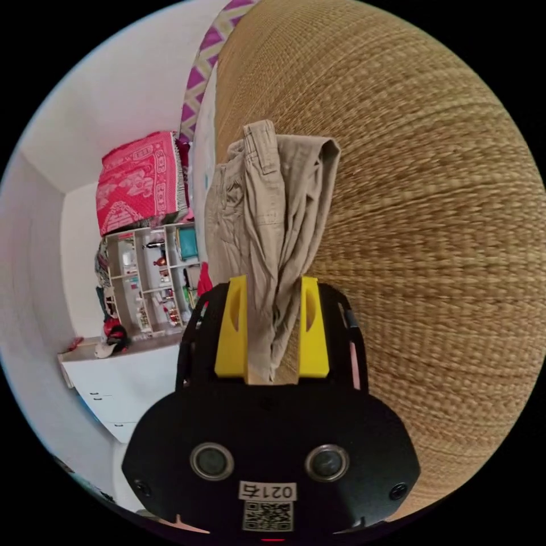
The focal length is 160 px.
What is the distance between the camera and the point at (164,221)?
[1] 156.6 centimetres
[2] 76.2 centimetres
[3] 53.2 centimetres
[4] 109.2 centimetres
1
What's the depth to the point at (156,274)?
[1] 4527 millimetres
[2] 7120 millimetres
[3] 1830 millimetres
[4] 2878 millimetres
3
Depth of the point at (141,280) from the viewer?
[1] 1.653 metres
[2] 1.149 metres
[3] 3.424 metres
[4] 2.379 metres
1
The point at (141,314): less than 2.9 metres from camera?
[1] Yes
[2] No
1
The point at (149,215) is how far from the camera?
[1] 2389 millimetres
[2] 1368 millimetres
2
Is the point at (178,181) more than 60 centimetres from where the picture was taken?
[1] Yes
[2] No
1
